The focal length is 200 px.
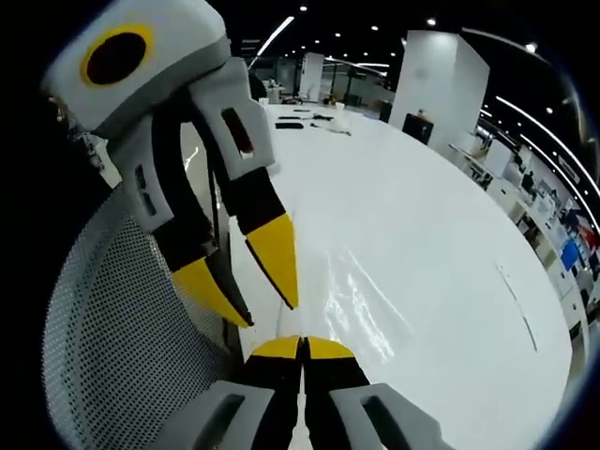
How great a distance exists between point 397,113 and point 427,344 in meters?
2.973

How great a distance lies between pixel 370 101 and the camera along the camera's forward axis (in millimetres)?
4079

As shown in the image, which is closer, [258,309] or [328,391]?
[328,391]

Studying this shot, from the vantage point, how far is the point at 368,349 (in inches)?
7.75

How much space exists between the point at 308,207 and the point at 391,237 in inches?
6.39

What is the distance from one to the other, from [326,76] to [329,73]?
0.411ft

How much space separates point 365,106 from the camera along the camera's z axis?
4.256m

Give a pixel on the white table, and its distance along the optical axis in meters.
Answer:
[441, 234], 0.364 meters

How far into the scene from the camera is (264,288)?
0.241 meters

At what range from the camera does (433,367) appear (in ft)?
0.569

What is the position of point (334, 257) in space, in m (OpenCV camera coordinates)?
(0.049, 0.026, 0.288)

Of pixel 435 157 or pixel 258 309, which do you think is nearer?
pixel 258 309

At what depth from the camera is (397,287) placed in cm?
26.1

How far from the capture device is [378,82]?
3.555m

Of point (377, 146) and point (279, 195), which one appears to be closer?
point (279, 195)

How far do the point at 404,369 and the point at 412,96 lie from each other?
2.953 meters

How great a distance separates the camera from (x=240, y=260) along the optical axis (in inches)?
10.47

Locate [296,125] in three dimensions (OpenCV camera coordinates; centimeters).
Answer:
(-1.9, -50.7, 76.9)

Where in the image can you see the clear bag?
[361,305]
